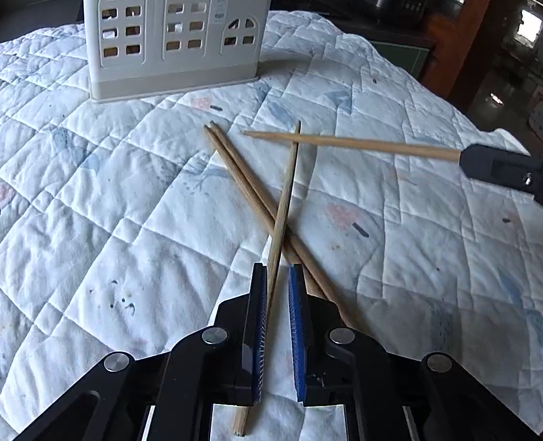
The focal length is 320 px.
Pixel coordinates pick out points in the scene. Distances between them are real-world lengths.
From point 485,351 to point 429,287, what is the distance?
0.066 meters

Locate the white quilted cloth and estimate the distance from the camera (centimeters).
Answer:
(68,221), 18.1 centimeters

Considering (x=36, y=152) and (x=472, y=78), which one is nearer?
(x=36, y=152)

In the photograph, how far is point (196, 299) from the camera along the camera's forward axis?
0.551 ft

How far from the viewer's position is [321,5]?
81.4 cm

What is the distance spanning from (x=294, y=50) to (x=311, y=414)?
0.464 metres

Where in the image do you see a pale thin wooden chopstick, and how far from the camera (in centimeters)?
(283, 216), 21.1 centimeters

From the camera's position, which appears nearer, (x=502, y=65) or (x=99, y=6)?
(x=99, y=6)

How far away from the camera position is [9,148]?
209 millimetres

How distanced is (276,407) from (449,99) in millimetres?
1207

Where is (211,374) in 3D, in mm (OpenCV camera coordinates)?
(-15, 40, 73)

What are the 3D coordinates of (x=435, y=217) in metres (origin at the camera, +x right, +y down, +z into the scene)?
(0.140, 0.000, 0.246)

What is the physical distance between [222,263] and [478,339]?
0.594 ft

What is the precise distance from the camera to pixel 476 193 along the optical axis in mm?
282

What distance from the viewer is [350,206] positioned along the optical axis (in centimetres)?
23.6

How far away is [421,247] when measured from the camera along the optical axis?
221mm

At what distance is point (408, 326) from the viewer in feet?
0.578

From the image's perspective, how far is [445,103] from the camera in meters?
0.415

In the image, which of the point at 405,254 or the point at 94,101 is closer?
the point at 405,254
